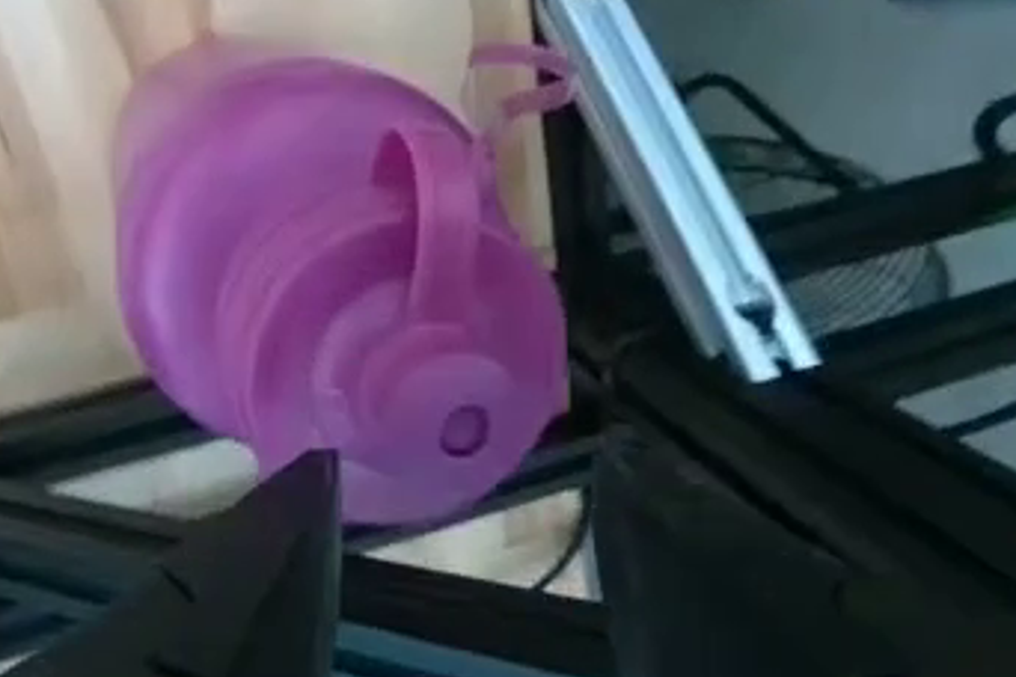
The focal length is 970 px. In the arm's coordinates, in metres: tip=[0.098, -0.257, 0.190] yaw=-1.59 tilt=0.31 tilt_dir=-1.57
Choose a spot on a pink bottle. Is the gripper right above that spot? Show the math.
Pink bottle: at (340, 304)
Going straight down, the gripper lands at: (441, 442)
Error right in the image ≈ -0.008 m
Error up in the image ≈ 0.013 m
Image right, in the arm's axes = (cos(yaw), sin(yaw)) = (cos(-1.59), sin(-1.59)) = (-0.019, -1.000)
Image up, in the arm's axes = (-sin(yaw), cos(yaw)) = (1.000, -0.019)
Move = error right × image right + error up × image up = -0.008 × (-0.019, -1.000) + 0.013 × (1.000, -0.019) = (0.013, 0.008) m
New position = tip + move = (0.098, -0.257) + (0.013, 0.008) = (0.111, -0.249) m
Distance to move = √(0.013² + 0.008²) = 0.015 m
Lined up (within 0.02 m)? 0.015 < 0.02, so yes
